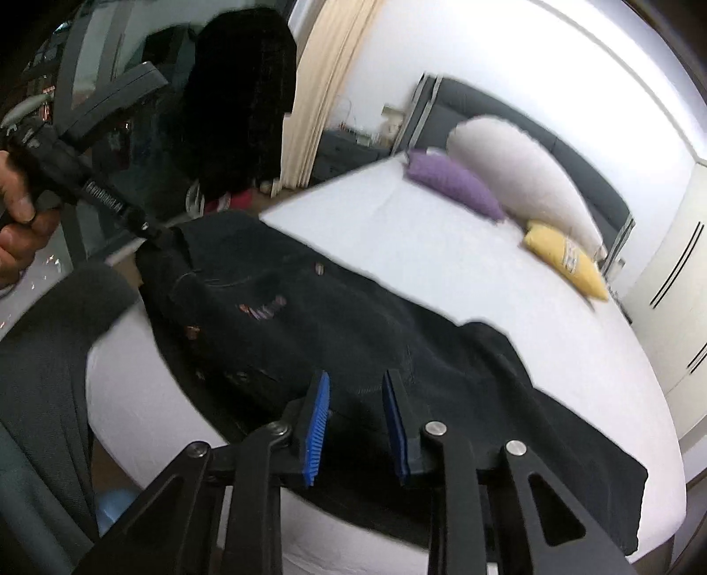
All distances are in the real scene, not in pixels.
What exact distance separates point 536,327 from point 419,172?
69.7 cm

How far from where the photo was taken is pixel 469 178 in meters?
0.915

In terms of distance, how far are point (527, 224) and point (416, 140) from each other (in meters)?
1.047

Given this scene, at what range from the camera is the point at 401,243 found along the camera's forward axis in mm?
484

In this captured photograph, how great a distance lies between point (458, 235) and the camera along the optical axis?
650 millimetres

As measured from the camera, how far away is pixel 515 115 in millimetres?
1345

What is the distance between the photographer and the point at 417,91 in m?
1.525

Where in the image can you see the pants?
(335,319)

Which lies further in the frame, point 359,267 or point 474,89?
point 474,89

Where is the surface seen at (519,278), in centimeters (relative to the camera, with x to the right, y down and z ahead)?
(43.3, -7.1, 61.1)

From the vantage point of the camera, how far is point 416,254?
0.472 meters

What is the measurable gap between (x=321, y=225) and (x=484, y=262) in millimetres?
387

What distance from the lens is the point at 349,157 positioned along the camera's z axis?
169.4 cm

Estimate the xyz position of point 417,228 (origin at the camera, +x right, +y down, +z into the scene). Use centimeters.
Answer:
(14.1, -16.9, 57.2)

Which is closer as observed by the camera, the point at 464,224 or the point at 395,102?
the point at 464,224

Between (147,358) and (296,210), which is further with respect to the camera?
(296,210)

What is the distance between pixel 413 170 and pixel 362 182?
32.0 cm

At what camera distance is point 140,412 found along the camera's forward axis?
14.0 centimetres
